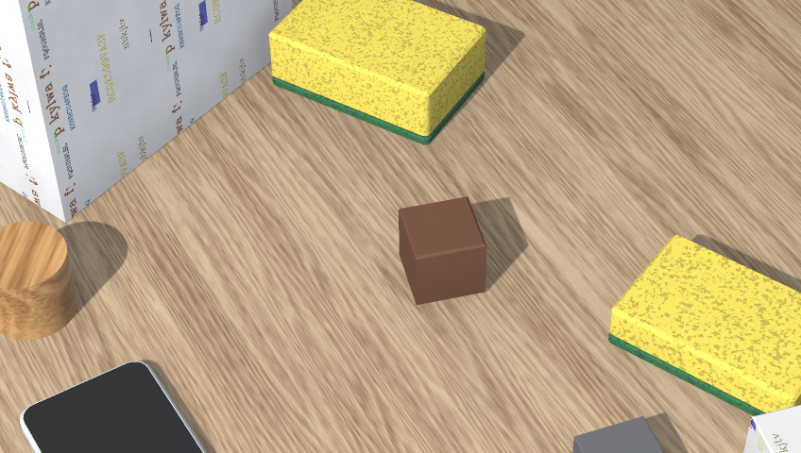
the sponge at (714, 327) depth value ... 0.892 m
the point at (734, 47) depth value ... 1.084 m
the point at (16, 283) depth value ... 0.899 m
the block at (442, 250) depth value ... 0.915 m
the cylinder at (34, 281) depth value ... 0.899 m
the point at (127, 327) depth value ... 0.931 m
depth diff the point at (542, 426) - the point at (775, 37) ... -0.209 m
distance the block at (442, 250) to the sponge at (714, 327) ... 0.145 m
